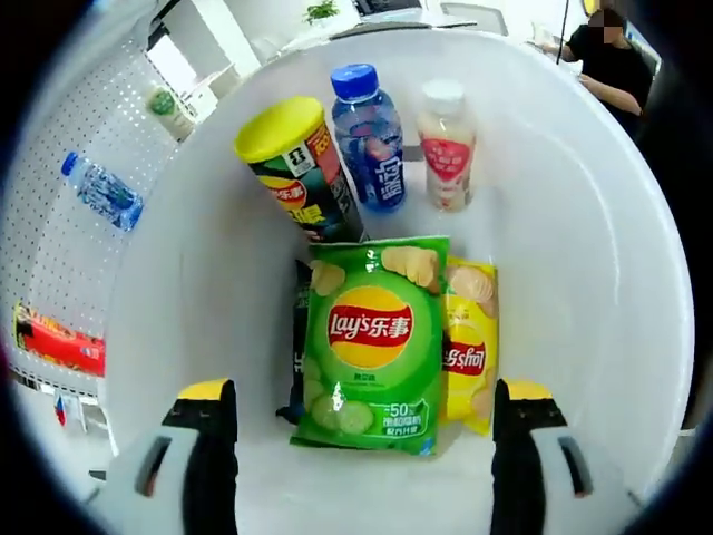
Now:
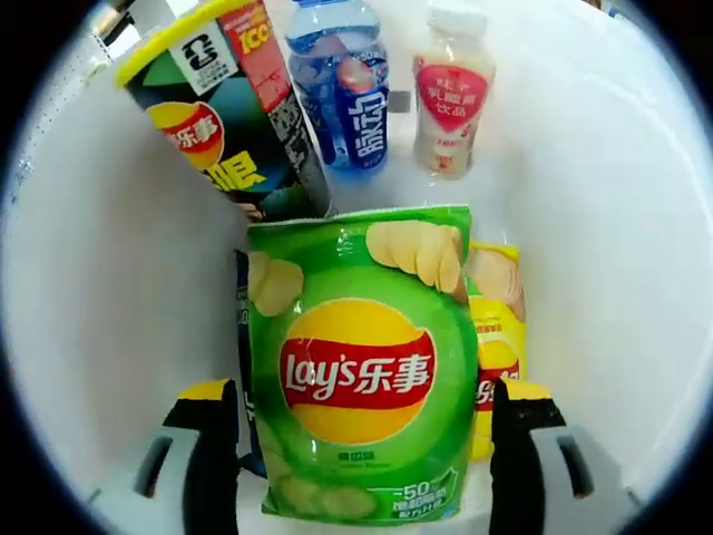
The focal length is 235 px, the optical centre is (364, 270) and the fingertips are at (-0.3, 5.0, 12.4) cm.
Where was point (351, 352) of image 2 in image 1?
[368, 313]
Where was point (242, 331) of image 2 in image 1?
[297, 312]
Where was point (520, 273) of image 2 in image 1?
[497, 285]
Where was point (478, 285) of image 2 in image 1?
[454, 288]
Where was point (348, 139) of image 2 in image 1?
[375, 188]
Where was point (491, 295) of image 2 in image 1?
[464, 295]
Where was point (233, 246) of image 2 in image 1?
[293, 257]
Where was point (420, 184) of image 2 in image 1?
[430, 217]
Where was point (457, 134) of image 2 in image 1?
[452, 182]
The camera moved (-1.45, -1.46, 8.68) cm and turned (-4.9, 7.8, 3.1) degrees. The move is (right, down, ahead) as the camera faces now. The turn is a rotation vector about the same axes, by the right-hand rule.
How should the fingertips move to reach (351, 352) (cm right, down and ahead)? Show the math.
Match in image 1: (368, 313)
Lens distortion: small
With the camera's turn undone = (368, 313) rotated by (4.9, -7.8, -3.1) degrees = (338, 293)
Shift in y = 293 − 352 = -59 px
Pixels from centre = 293 − 270 = 23 px
Depth = (focal length × move down − pixels from centre × move ahead) / shift = (235 × (-1.46) − 23 × 8.68) / (-59) = (-343.1 − 199.64) / (-59) = -542.74 / (-59) = 9.2 cm
Right of the camera = (x − centre x) × depth / focal length = (351 − 364) × 9.2 / 235 = -0.5 cm
Down from the camera = (y − centre y) × depth / focal length = (352 − 270) × 9.2 / 235 = 3.2 cm
From the fingertips = (right, down, depth) − fingertips = (-0.5, 3.2, 9.2) − (-0.3, 5.0, 12.4) = (-0.2, -1.8, -3.2) cm
Between the fingers? maybe
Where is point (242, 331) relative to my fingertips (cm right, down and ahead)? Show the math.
Match in image 1: (297, 312)
Lens distortion: too large to triangulate
Estimated depth ≈ 14.5 cm
Right of the camera ≈ -8.5 cm
Down from the camera ≈ 4.3 cm
From the fingertips = (right, down, depth) − fingertips = (-8.5, 4.3, 14.5) − (-0.3, 5.0, 12.4) = (-8.2, -0.7, 2.1) cm
Between the fingers? no
